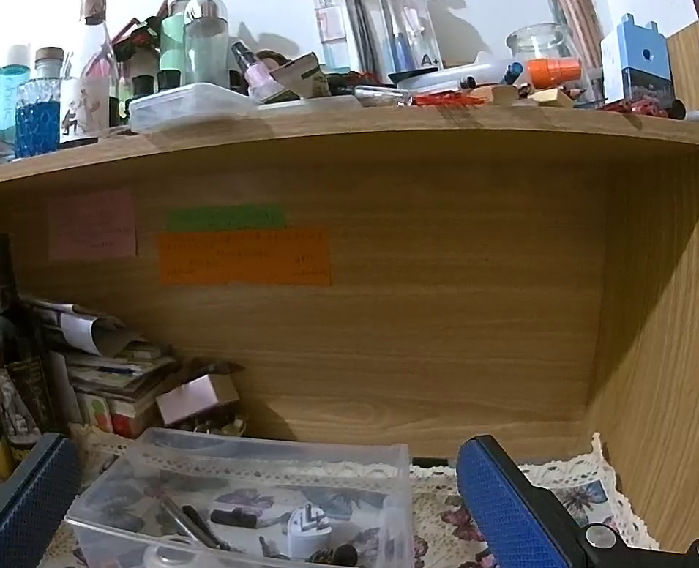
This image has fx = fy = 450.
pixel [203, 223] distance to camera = 19.5 inches
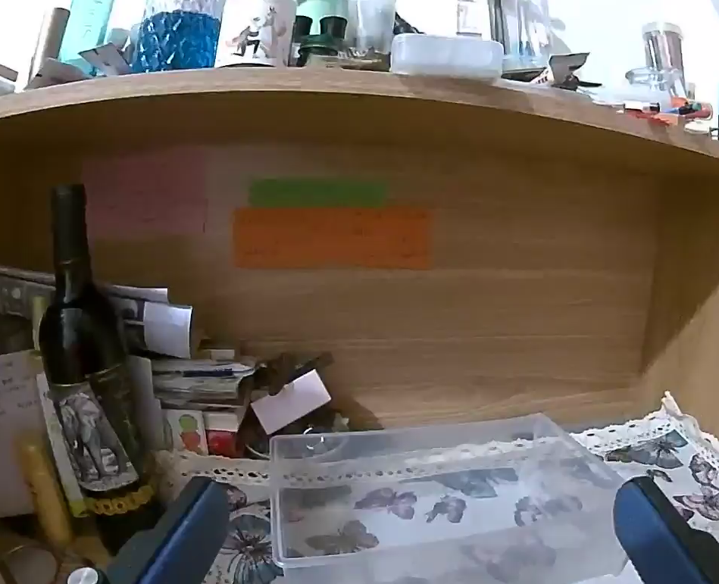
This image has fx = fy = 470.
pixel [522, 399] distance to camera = 21.3 inches
